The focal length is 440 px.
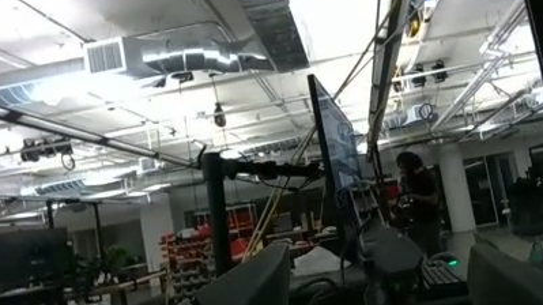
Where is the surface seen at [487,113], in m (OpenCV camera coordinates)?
(2.552, -0.470, 4.940)

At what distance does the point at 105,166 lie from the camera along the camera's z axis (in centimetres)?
529.2

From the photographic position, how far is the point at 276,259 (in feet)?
0.31

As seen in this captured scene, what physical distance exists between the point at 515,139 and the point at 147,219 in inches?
172.26

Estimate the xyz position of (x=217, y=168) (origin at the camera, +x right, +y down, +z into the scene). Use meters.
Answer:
(-0.139, 0.043, 1.202)

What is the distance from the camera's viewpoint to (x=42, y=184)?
518.0cm

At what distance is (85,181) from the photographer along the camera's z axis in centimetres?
522.0

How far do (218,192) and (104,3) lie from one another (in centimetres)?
258.8

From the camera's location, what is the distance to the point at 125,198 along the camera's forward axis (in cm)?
527.0

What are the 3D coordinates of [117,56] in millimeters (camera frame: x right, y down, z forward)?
(-1152, -724, 3642)

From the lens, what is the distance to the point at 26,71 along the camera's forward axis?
151.75 inches

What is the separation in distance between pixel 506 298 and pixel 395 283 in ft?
1.41

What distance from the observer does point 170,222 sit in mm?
5281

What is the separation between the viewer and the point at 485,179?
4.78 meters

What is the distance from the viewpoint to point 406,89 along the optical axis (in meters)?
5.10

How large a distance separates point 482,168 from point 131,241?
13.405 feet
